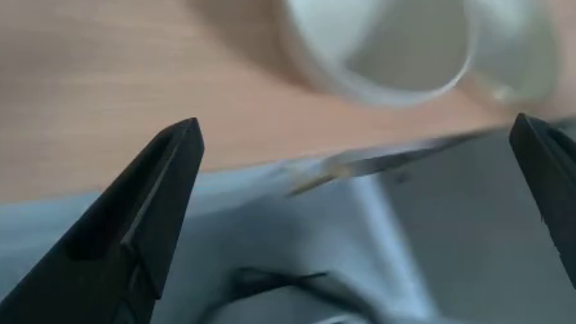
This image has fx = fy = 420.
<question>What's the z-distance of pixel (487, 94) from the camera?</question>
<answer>roughly 369 mm</answer>
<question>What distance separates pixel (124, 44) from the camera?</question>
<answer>roughly 255 mm</answer>
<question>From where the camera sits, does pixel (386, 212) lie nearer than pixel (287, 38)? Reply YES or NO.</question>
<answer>NO</answer>
